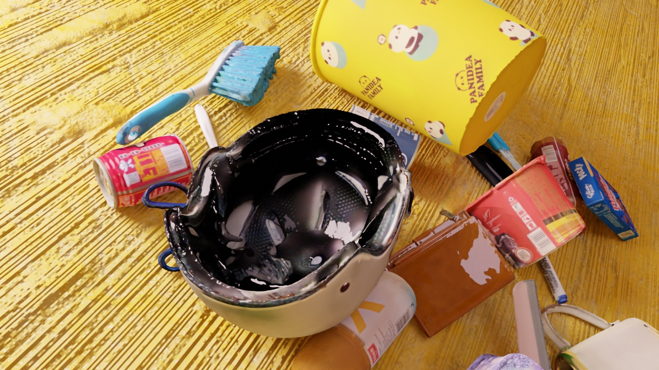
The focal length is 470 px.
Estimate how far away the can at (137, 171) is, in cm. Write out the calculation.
Opposite edges: (98, 185), (189, 155)
True size across the view ≈ 11.0 cm
Apparent size = √((189 - 98)² + (185 - 155)²) = 96 px
Distance = focal length × true size / apparent size = 470 × 11.0 / 96 = 53.9 cm
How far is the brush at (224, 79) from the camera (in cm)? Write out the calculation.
Opposite edges: (123, 144), (257, 46)
True size across the view ≈ 22.3 cm
Apparent size = √((257 - 123)² + (144 - 46)²) = 166 px
Distance = focal length × true size / apparent size = 470 × 22.3 / 166 = 63.1 cm
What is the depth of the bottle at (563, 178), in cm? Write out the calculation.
Opposite edges: (531, 147), (584, 205)
True size across the view ≈ 12.8 cm
Apparent size = √((584 - 531)² + (205 - 147)²) = 79 px
Distance = focal length × true size / apparent size = 470 × 12.8 / 79 = 76.2 cm
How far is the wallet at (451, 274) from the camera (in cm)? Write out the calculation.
Opposite edges: (415, 317), (504, 258)
True size across the view ≈ 13.1 cm
Apparent size = √((504 - 415)² + (317 - 258)²) = 107 px
Distance = focal length × true size / apparent size = 470 × 13.1 / 107 = 57.5 cm
